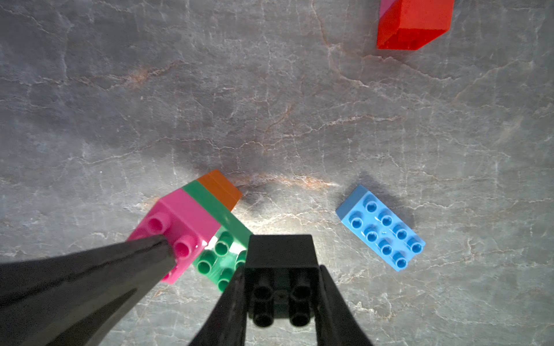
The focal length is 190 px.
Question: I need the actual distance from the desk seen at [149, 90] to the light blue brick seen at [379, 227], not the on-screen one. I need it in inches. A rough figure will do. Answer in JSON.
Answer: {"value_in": 8}

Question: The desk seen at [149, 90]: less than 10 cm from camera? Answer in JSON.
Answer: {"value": false}

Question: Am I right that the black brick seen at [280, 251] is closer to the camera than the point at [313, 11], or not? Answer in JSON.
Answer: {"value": true}

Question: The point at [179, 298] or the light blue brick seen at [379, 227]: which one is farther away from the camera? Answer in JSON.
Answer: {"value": "point at [179, 298]"}

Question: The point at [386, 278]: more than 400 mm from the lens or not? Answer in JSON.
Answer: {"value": false}

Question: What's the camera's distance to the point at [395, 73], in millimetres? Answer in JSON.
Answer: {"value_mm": 152}

